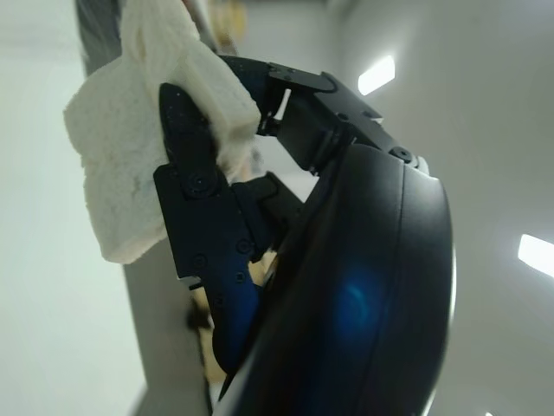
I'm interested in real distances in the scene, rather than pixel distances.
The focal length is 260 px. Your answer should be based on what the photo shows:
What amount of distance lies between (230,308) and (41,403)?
484 millimetres

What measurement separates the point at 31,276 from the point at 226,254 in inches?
16.95

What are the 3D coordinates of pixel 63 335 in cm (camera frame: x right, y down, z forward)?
(-32.1, 20.8, 40.2)

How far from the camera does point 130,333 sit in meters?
0.595

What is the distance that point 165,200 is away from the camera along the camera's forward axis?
7.8 centimetres

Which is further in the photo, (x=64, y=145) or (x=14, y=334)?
(x=64, y=145)

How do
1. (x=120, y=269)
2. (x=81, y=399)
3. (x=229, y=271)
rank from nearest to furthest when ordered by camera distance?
(x=229, y=271)
(x=81, y=399)
(x=120, y=269)

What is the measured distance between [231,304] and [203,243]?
0.019 metres

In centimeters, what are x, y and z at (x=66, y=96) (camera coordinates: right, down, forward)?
(-34.9, -18.5, 44.6)

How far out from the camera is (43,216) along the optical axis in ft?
1.269

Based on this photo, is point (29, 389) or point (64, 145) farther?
point (64, 145)

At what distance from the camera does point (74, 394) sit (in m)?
0.410

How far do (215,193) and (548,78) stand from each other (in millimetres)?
2648

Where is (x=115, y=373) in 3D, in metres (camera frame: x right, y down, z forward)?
(-0.311, 0.347, 0.526)

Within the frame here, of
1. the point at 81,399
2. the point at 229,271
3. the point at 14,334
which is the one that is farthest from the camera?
the point at 81,399

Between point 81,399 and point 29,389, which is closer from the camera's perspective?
point 29,389

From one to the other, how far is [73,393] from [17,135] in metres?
0.403

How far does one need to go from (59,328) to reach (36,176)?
0.234 meters

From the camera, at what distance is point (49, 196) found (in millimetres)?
401

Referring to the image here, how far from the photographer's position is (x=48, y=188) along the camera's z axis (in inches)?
15.66

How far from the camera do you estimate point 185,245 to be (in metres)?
0.074

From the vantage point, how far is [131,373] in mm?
583

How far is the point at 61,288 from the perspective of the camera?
0.407 metres
